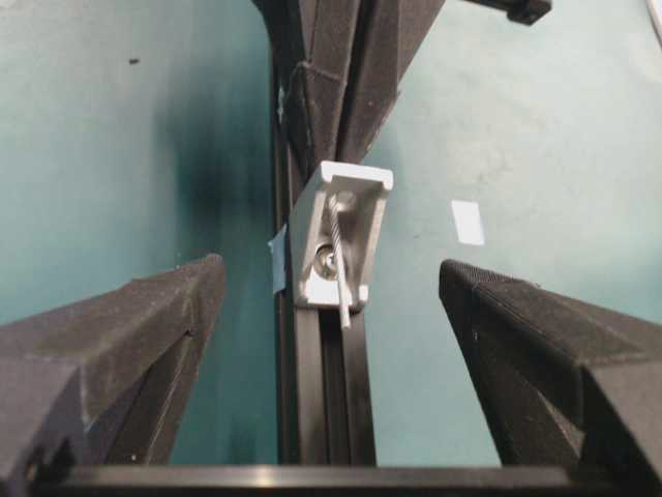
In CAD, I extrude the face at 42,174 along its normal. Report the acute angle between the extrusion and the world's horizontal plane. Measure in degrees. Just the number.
90
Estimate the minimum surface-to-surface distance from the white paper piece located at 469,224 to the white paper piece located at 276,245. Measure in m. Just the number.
0.077
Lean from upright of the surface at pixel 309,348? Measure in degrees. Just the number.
89
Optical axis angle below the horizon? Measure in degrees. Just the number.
58
